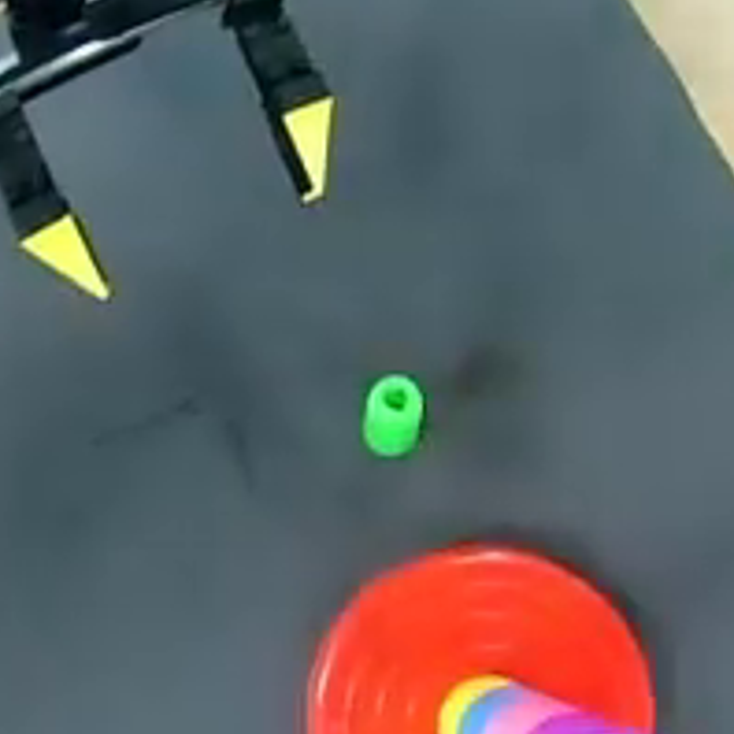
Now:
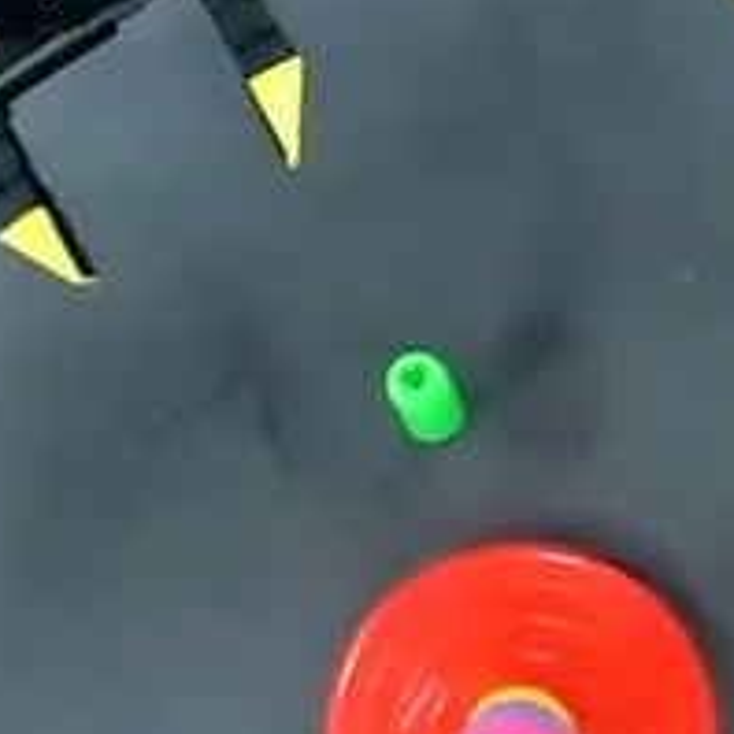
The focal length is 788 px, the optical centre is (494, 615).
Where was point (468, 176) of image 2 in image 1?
[421, 207]
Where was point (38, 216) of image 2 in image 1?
[65, 226]
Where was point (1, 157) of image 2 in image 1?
[23, 161]
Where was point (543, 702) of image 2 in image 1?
[503, 696]
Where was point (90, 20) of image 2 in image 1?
[126, 31]
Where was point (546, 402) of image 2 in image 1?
[495, 421]
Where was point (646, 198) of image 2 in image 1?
[582, 238]
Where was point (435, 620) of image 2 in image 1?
[409, 621]
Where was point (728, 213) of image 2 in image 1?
[652, 255]
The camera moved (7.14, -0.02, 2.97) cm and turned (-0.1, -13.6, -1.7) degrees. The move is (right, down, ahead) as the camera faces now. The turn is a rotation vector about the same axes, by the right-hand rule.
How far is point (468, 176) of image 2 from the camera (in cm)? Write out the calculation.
Same point in image 1: (421, 207)
Lens distortion: too large to triangulate
Estimated depth ≈ 35.3 cm
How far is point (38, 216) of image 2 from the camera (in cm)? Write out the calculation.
Same point in image 1: (65, 226)
Lens distortion: too large to triangulate
Estimated depth ≈ 21.8 cm
